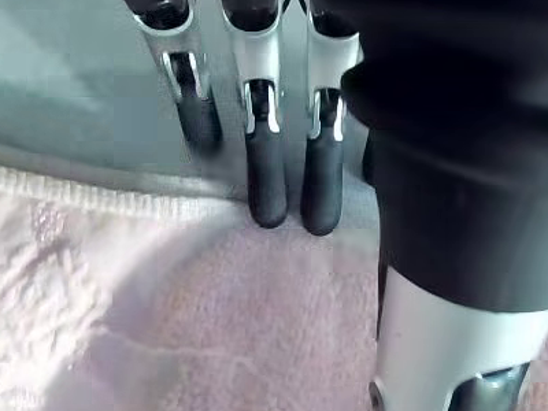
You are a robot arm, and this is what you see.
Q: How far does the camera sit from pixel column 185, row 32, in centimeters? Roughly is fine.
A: The depth is 13 centimeters.
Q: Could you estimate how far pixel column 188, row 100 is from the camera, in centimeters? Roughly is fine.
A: Maybe 15 centimeters.
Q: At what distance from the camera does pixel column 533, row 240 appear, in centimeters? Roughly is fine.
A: Its depth is about 5 centimeters.
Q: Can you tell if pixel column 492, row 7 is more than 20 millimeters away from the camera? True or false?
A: True
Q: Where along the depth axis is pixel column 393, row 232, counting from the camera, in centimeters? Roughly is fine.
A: Pixel column 393, row 232 sits about 6 centimeters away.
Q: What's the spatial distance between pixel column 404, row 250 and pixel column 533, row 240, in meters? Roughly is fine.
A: Around 0.02 meters, point to point.
